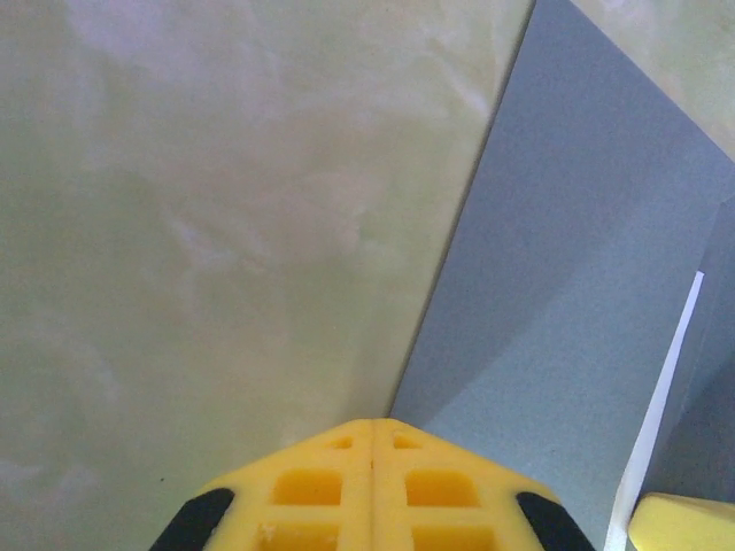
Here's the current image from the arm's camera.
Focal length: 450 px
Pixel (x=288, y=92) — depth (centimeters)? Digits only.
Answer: 8.1
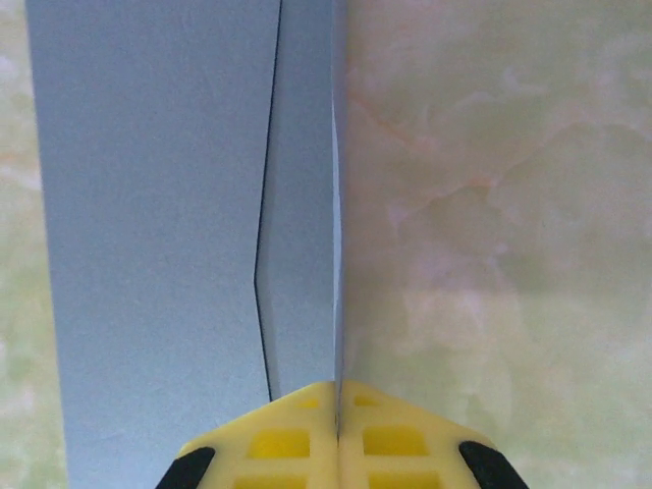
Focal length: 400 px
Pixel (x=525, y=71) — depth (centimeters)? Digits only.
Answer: 11.0
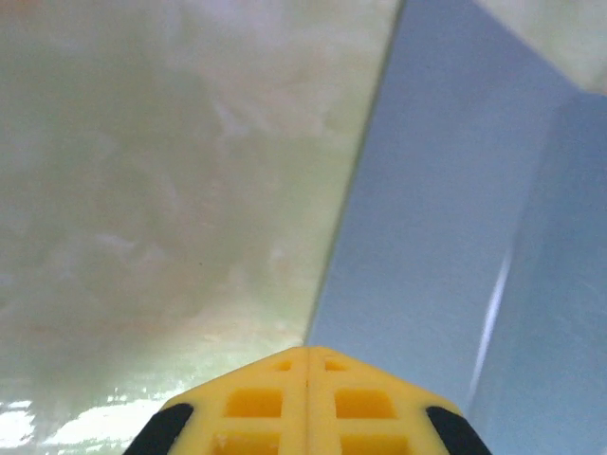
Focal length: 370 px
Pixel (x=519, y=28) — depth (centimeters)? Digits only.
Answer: 15.1
